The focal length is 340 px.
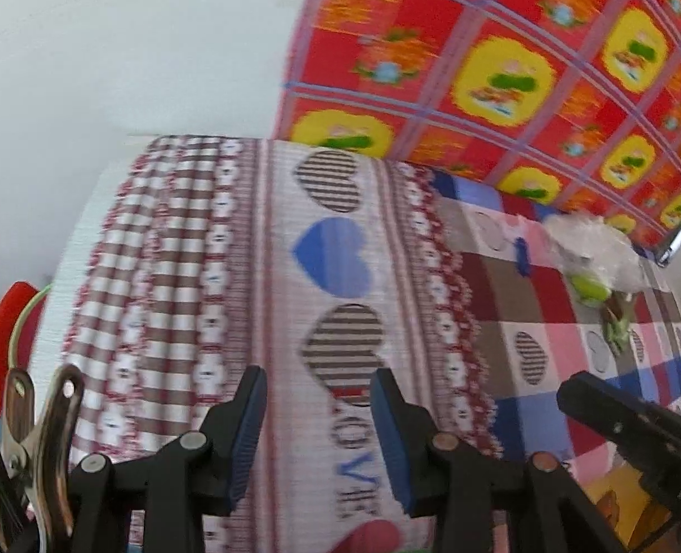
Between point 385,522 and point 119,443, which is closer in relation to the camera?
point 119,443

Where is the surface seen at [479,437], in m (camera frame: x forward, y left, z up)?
(0.251, -0.121, -0.136)

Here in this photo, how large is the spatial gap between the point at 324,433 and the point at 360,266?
0.148 m

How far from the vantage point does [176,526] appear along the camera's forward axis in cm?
4.6

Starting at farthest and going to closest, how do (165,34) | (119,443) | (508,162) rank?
(508,162)
(165,34)
(119,443)

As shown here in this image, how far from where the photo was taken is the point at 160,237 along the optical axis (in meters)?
0.263

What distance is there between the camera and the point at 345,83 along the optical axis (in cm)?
30.1

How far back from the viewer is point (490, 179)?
1.425 ft

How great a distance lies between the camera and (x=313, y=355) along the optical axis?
0.253m

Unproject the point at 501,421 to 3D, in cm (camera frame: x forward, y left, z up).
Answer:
(26.4, -14.8, -12.9)

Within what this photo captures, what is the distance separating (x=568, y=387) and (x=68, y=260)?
371 millimetres

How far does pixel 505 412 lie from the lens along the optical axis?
0.270 metres

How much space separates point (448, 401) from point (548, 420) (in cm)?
13.0

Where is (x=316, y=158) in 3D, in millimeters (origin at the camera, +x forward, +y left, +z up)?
(354, 25, 129)

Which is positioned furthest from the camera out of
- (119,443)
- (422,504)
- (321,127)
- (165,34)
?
(321,127)

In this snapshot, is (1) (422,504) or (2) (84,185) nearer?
(1) (422,504)

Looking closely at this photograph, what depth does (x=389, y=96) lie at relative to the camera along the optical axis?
31.9cm

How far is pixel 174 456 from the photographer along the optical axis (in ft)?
0.214

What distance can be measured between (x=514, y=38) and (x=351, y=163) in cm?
23.1

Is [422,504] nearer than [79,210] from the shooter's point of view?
Yes

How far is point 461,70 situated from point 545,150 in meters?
0.183

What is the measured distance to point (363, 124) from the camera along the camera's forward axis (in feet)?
1.158

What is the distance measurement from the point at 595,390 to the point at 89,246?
0.371m
